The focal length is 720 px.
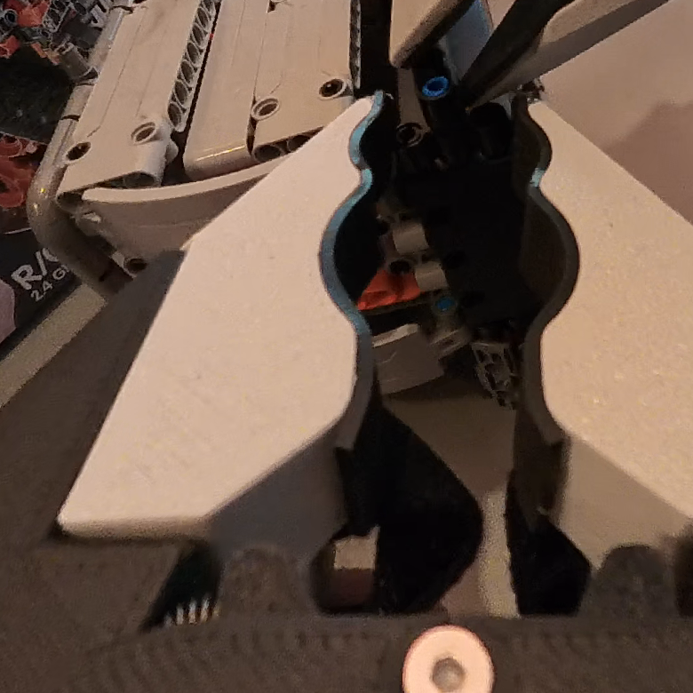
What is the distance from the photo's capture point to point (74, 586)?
6.8 cm

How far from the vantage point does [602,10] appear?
105mm

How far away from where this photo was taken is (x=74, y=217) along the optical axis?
0.162 metres

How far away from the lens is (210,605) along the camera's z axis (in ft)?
0.244

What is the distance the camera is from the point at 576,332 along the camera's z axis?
80 millimetres

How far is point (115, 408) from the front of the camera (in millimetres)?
81

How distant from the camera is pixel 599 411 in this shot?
0.238 feet

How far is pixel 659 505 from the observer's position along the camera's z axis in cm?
6.5

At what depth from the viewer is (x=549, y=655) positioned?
5.5cm
